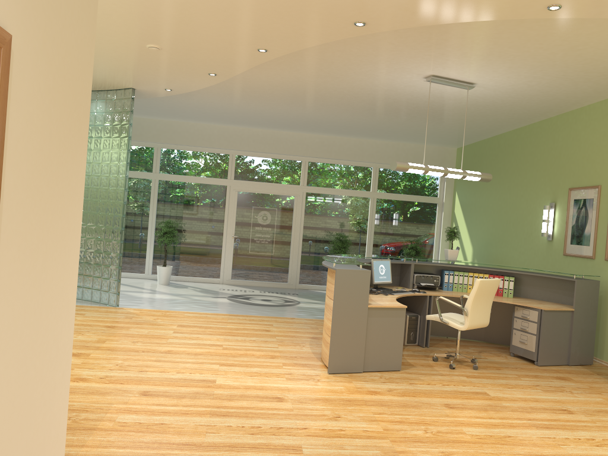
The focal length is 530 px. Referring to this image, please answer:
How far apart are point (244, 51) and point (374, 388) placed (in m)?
3.80

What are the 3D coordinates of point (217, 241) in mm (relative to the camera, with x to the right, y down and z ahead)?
(-1945, 299, 11775)

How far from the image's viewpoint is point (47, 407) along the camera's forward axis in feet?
8.64

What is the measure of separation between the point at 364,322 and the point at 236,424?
201 cm

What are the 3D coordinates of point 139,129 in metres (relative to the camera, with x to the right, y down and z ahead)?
(-3.56, -2.13, 11.42)

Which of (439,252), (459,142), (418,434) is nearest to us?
(418,434)

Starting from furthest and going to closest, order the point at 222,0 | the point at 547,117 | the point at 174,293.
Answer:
the point at 174,293
the point at 547,117
the point at 222,0

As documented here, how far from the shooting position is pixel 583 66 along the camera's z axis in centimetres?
589

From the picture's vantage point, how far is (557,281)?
23.1 feet

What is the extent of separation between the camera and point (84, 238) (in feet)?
27.6

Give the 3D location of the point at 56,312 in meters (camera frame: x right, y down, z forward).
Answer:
(-1.25, 0.42, 2.66)

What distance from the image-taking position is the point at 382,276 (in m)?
6.92

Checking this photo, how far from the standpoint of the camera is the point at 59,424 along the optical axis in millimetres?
2835

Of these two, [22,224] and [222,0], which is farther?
[222,0]

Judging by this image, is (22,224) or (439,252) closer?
(22,224)

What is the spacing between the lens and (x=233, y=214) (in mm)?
11780

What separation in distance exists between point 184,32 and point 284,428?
3923 mm

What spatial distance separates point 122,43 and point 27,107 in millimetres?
4156

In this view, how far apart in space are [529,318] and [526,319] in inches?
2.4

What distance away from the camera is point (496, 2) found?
4105 millimetres

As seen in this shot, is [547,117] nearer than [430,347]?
No

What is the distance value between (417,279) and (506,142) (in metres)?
4.00

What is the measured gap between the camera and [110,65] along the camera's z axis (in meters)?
6.83
